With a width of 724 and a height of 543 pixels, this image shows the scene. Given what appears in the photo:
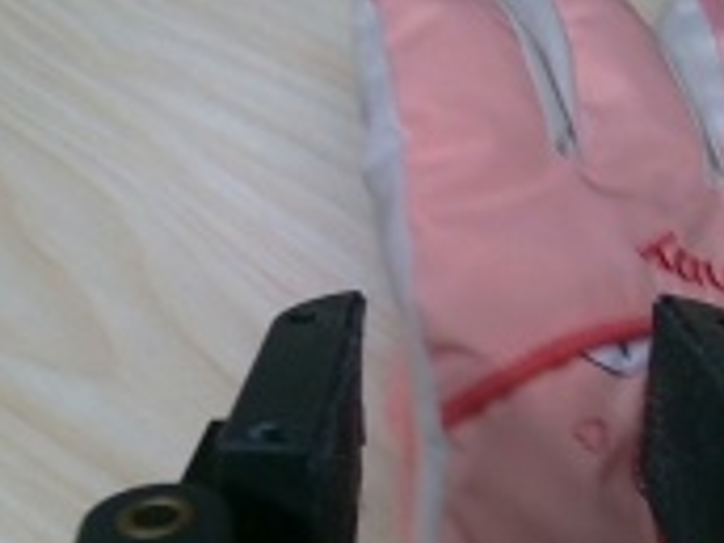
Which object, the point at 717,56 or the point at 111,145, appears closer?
the point at 717,56

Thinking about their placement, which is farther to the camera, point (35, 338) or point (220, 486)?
point (35, 338)

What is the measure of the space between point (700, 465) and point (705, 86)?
11.4 cm

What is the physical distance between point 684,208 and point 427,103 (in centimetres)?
5.0

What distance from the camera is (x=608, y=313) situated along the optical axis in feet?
0.473

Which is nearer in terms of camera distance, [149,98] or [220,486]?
[220,486]

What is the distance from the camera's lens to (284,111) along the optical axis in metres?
0.209

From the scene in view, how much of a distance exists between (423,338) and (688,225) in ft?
0.180

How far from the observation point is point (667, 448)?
9.3 cm

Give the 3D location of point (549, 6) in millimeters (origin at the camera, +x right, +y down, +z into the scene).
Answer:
(37, -52, 180)

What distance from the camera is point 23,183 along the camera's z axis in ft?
0.676

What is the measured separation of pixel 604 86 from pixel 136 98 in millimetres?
106

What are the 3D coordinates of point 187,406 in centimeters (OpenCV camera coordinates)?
(-3.4, 2.7, 18.1)

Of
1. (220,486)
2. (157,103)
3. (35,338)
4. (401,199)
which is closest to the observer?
(220,486)

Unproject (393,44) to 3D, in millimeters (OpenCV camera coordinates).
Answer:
(6, -43, 176)

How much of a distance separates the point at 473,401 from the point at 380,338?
0.167ft

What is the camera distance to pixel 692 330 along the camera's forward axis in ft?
0.290

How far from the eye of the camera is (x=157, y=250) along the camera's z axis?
196 mm

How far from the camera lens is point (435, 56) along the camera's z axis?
0.173 metres

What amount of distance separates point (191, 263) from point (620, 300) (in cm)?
9.1

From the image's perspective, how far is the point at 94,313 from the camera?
191 mm

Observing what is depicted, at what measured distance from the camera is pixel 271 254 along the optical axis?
0.194 m

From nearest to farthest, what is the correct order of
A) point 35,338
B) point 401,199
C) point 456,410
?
1. point 456,410
2. point 401,199
3. point 35,338
